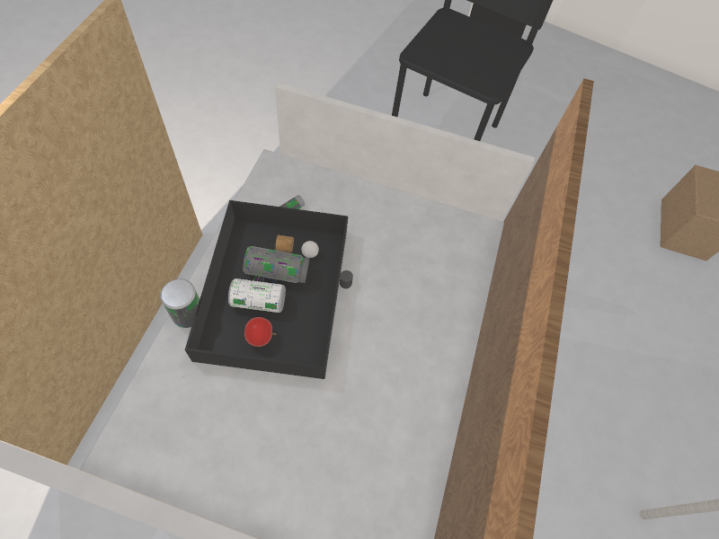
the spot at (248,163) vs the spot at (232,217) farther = The spot at (248,163).
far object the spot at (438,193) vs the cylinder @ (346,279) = The spot at (438,193).
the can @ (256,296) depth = 1.16 m.
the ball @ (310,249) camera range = 1.26 m.
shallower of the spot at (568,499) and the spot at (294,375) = The spot at (294,375).
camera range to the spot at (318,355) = 1.17 m.
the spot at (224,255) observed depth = 1.28 m.
